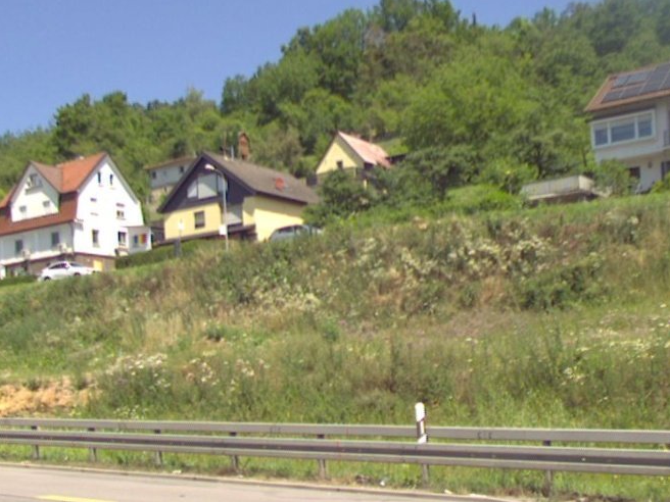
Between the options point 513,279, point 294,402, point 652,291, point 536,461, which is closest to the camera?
point 536,461

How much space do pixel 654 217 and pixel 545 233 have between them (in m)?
3.96

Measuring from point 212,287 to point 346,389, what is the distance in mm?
24207

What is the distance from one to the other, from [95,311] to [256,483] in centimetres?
3305

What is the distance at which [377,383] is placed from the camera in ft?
70.9

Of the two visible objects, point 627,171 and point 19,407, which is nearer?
point 19,407

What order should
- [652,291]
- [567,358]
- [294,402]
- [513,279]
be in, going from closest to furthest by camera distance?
1. [567,358]
2. [294,402]
3. [652,291]
4. [513,279]

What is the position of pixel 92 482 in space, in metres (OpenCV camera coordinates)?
(-4.21, 3.88, 17.16)

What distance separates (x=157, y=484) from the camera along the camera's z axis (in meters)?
16.8

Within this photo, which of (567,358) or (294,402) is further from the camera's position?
(294,402)

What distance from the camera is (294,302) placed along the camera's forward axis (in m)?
41.3

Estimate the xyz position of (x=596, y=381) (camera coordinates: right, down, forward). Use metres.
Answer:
(4.63, 2.25, 18.10)

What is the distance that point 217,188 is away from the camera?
80053mm

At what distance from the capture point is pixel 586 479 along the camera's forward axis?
1559cm

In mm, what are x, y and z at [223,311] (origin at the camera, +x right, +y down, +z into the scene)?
(-4695, 2504, 42621)

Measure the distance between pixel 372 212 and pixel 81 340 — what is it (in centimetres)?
3496

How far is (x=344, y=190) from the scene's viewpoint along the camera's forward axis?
74826 millimetres

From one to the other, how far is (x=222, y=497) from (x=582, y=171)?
199 ft

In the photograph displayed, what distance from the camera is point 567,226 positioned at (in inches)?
1603

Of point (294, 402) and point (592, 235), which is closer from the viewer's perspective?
point (294, 402)

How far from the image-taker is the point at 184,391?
2460 cm

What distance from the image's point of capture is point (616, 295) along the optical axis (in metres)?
35.2

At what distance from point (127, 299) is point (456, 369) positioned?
29.7 metres
